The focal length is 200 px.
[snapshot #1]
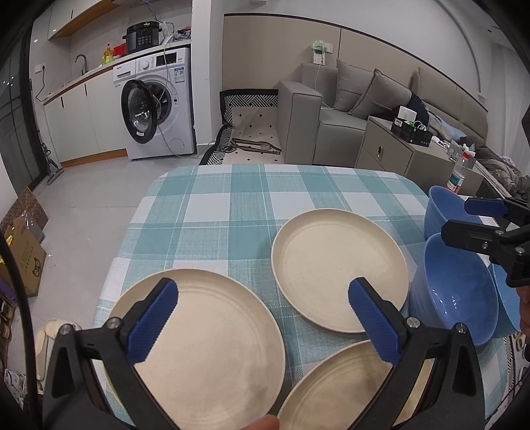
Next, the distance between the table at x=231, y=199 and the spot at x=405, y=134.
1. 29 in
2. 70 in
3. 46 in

1.

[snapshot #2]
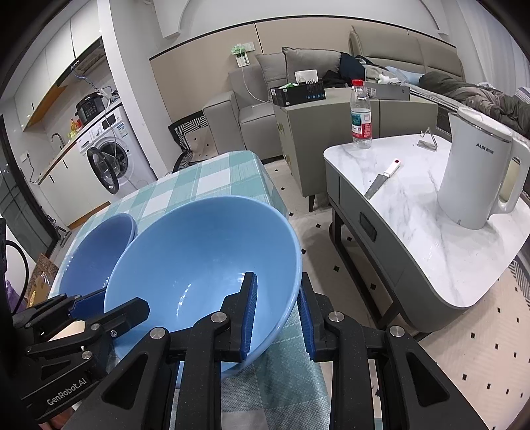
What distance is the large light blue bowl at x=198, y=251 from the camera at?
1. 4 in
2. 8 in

2.

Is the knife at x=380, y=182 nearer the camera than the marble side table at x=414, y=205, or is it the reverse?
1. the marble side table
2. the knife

1.

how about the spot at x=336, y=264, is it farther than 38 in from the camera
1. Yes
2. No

2.

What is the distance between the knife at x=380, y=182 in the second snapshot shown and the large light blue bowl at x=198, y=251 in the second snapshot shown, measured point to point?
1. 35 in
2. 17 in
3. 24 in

2.

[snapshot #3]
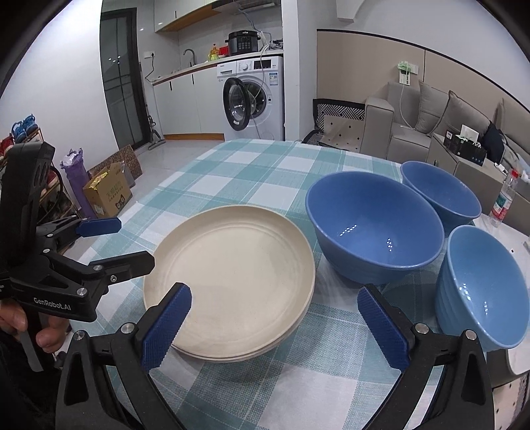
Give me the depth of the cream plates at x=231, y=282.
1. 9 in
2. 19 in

1.

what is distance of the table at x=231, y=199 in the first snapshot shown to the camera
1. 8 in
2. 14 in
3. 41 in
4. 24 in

2.

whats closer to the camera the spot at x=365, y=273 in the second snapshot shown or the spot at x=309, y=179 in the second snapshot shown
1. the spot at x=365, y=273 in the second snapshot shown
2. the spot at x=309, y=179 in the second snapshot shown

1.

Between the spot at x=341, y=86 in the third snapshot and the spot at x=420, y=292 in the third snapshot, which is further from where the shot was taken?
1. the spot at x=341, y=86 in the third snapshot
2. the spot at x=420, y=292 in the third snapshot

1.

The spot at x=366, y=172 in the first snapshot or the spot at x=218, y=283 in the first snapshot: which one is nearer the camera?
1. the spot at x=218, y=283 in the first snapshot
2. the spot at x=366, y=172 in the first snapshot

1.

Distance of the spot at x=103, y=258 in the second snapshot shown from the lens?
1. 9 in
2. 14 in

1.

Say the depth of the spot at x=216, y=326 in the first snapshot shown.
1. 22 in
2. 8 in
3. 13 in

2.

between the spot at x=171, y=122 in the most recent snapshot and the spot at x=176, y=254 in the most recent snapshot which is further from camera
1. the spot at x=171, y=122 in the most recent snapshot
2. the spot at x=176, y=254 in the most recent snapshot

1.

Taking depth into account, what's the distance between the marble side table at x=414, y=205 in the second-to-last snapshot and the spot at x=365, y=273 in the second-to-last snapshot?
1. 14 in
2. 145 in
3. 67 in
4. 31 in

1.

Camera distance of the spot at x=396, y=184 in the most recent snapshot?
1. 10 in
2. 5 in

1.

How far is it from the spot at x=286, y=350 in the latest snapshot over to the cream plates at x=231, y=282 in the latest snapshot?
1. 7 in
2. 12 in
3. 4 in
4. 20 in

3.

